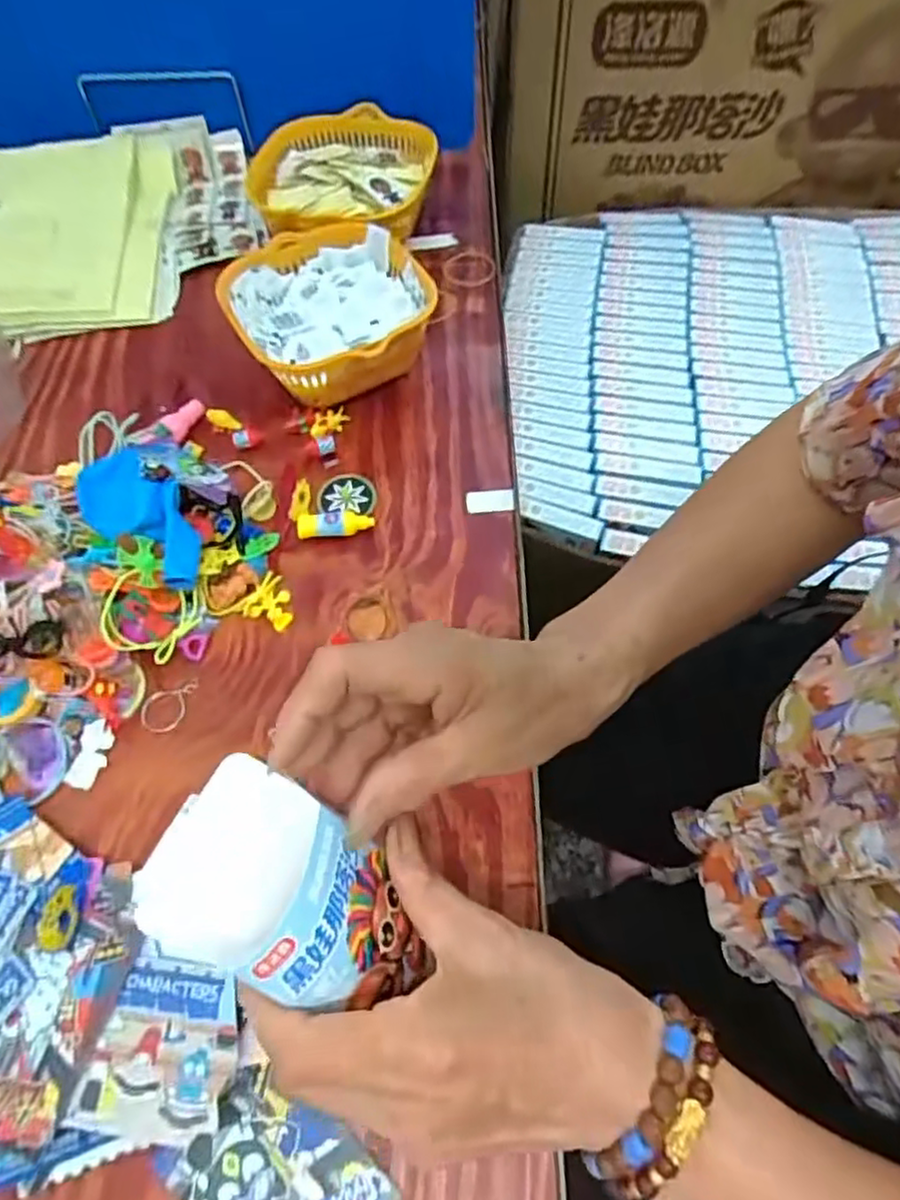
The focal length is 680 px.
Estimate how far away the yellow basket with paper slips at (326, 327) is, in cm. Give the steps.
Edge pixels: (252, 356), (417, 259)
True span ≈ 14.1 cm
Span in the image = √((417 − 252)² + (356 − 259)²) = 191 px
Depth = focal length × true span ÷ span in the image = 680 × 14.1 ÷ 191 = 50.2 cm
